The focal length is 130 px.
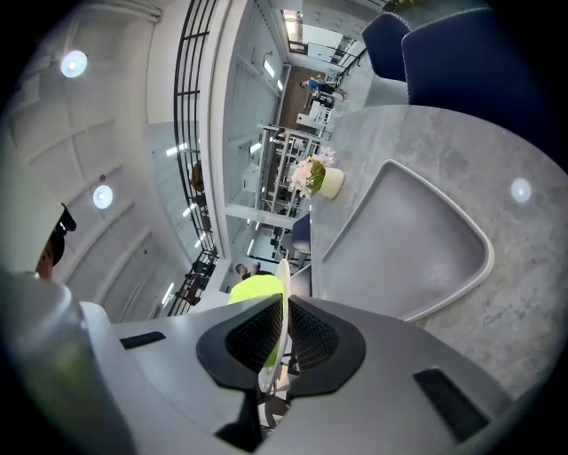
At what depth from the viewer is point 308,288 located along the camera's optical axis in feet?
2.186

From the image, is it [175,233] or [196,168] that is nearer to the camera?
[196,168]

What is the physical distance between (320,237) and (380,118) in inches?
20.23

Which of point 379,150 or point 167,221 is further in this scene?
point 167,221

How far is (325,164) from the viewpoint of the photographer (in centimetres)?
50.0

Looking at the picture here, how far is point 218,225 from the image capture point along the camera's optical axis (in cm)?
370.7

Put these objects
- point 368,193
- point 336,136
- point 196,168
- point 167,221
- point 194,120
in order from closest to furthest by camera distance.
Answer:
point 368,193
point 336,136
point 194,120
point 196,168
point 167,221

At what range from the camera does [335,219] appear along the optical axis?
506 millimetres

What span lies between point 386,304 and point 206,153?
3.149m

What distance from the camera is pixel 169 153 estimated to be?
352.8 centimetres

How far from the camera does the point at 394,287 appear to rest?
0.560 feet

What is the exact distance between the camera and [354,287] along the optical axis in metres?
0.275

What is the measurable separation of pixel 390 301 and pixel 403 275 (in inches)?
1.92

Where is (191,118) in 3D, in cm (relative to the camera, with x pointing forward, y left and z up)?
(197.9, 198.3, 234.8)

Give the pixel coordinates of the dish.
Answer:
(283, 271)

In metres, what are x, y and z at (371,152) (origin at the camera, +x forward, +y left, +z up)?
(0.321, -0.251, 0.228)

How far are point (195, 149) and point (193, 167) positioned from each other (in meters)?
0.479

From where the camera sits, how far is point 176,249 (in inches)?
203.60
